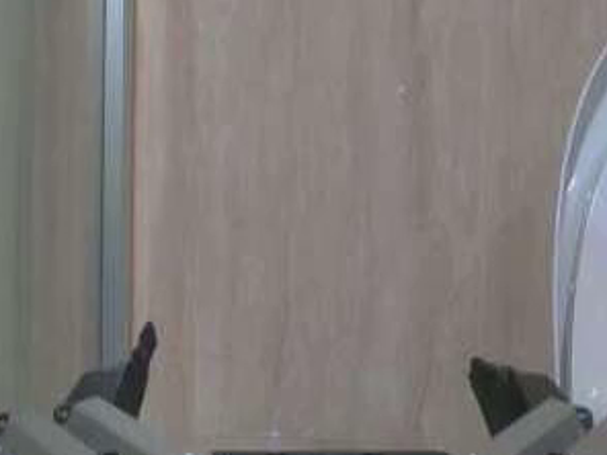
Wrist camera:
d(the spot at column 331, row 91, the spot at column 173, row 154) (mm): 195
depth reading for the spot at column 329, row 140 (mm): 786
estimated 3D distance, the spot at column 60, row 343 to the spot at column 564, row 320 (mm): 459
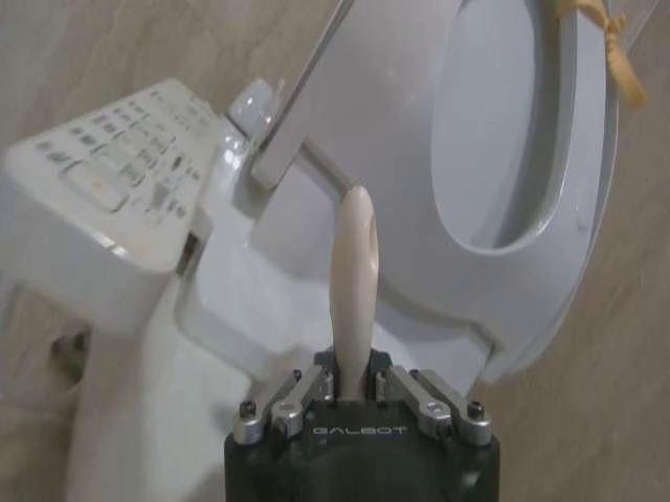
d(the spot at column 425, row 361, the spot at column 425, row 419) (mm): 320
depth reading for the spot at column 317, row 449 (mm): 110
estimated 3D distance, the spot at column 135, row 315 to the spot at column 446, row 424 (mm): 131
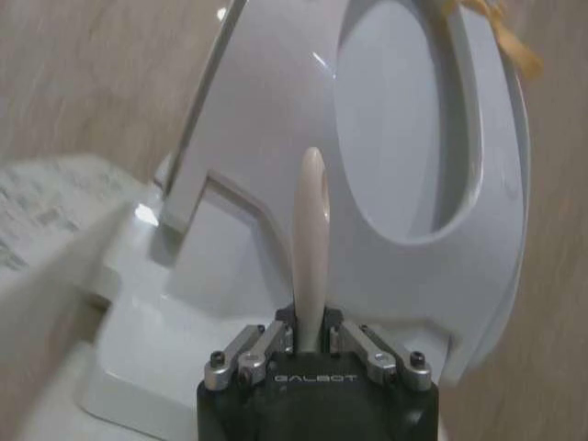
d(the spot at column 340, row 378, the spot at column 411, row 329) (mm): 274
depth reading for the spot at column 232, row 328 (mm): 295
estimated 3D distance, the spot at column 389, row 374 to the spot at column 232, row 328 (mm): 208
